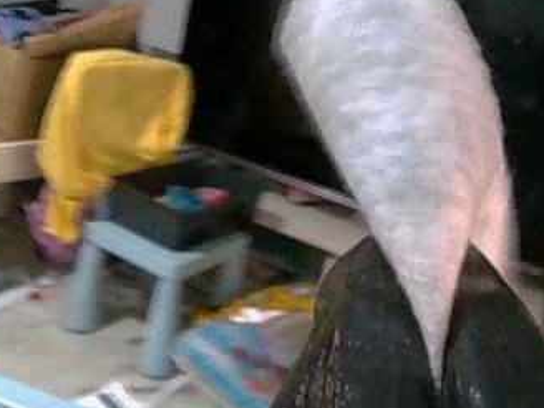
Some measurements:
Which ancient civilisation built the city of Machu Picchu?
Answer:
The Inca civilisation
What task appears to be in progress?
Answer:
The gripper appears to be picking up or carrying a white, soft-looking item.
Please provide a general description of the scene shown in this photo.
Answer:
The photo shows a cluttered indoor area, with a dark gripper and a white, soft-looking item in the foreground. Behind them is a small light-blue stool holding a dark open container, with a bright yellow item beside it. A cardboard box and various other items are visible around the floor and background.
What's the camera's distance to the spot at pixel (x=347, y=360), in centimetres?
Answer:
From the viewpoint of this photo, the spot at pixel (x=347, y=360) is 6.1 cm away.
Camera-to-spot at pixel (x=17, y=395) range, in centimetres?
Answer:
From where the picture was taken, the spot at pixel (x=17, y=395) is about 44.5 cm away.
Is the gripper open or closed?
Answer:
The gripper appears to be closed on a white item.
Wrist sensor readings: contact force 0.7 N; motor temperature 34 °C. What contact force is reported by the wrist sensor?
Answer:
0.7 N
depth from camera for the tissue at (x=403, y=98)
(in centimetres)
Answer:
In camera coordinates, the tissue at (x=403, y=98) has a depth of 7.5 cm.
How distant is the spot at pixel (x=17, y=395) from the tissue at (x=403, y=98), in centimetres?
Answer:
The segment joining the tissue at (x=403, y=98) and the spot at pixel (x=17, y=395) has a length of 43.1 cm.
